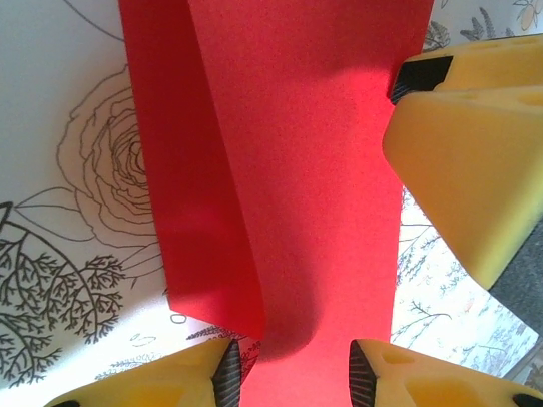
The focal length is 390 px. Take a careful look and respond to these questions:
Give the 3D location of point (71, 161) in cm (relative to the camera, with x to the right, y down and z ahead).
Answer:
(-3.9, -0.8, 7.7)

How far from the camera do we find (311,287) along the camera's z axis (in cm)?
12.6

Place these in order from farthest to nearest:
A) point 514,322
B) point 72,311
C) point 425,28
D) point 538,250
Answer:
1. point 514,322
2. point 425,28
3. point 72,311
4. point 538,250

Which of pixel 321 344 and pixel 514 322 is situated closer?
pixel 321 344

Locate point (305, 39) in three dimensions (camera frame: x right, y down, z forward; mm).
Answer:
(8, -41, 98)

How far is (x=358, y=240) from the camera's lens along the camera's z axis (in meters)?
0.135

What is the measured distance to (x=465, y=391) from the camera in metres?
0.065

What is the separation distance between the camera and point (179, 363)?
0.251ft

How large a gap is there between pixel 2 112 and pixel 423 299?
0.210 metres

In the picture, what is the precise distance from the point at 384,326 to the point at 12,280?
5.55 inches

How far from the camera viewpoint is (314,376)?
0.142 m

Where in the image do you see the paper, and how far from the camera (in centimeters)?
(305, 152), 10.9 centimeters

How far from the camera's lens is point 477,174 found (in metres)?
0.070

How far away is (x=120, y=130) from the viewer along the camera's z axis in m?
0.081

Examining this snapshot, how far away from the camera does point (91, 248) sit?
86mm

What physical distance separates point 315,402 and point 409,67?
12.6cm

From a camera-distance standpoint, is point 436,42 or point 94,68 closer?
point 94,68

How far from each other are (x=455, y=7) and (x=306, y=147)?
0.269 ft
